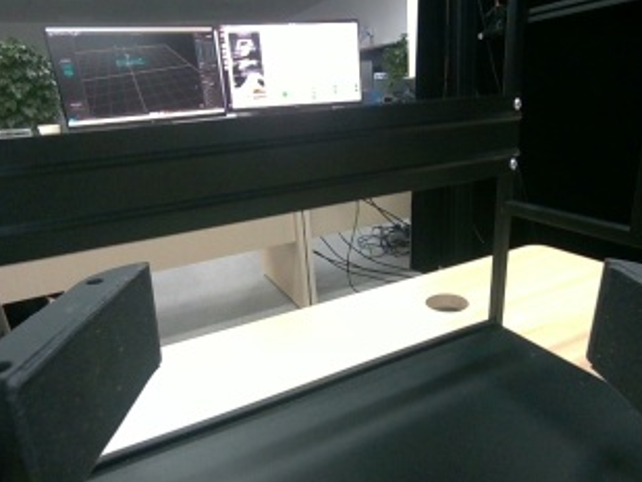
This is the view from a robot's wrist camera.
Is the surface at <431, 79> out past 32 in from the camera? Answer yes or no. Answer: Yes.
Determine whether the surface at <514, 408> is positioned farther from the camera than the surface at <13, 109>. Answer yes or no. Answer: No.
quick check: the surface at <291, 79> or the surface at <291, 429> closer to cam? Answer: The surface at <291, 429>.
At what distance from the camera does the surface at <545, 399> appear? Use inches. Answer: Approx. 11.5 in.
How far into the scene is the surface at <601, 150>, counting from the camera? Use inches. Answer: Approx. 42.0 in.
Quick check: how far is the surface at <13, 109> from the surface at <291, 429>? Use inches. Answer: Approx. 158.3 in.
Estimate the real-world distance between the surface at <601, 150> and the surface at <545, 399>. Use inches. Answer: Approx. 39.2 in.
